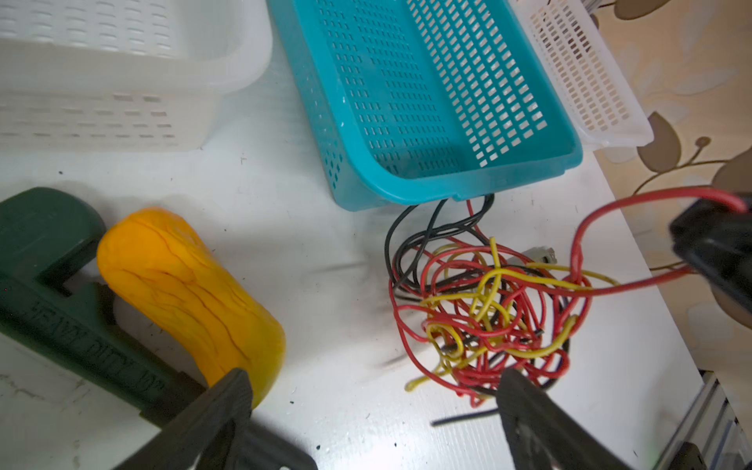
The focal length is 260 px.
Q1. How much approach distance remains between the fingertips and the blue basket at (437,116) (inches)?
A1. 12.0

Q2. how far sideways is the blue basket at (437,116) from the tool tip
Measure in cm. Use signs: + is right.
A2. 8.4

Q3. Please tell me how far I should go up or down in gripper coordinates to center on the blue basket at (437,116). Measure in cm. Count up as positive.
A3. 6.3

